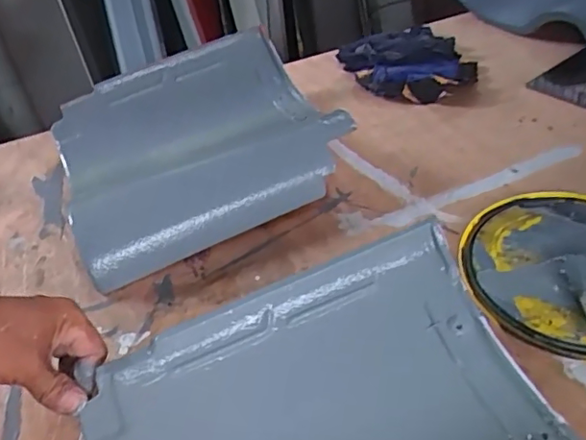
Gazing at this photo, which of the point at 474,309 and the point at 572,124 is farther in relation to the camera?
the point at 572,124

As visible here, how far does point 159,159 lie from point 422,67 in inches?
14.91

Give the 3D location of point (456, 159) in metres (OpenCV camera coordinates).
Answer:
(0.190, -0.070, 0.656)

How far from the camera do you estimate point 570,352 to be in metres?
0.451

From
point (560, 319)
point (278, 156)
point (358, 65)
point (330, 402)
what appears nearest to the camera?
point (330, 402)

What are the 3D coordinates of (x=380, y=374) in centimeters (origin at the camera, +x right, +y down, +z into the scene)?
(6.7, 11.8, 43.4)

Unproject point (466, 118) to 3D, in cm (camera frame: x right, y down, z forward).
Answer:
(22.2, -13.0, 72.4)

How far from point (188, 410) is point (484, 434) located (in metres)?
0.213

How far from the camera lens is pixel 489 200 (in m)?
0.597

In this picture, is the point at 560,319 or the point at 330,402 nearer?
the point at 330,402

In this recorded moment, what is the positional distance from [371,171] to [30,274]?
1.272 feet

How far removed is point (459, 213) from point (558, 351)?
17.9cm

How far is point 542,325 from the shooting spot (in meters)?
0.467

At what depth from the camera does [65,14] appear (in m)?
1.852

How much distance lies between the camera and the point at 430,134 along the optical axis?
709mm

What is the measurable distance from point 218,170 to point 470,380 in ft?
1.152

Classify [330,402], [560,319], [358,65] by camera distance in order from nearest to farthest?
1. [330,402]
2. [560,319]
3. [358,65]

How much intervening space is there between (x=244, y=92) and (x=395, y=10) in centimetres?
113.2

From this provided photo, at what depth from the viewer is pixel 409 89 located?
76.6 cm

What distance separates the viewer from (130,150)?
0.694 metres

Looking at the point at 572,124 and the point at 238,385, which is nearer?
the point at 238,385

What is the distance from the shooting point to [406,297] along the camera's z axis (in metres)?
0.455

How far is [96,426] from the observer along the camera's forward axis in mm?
424
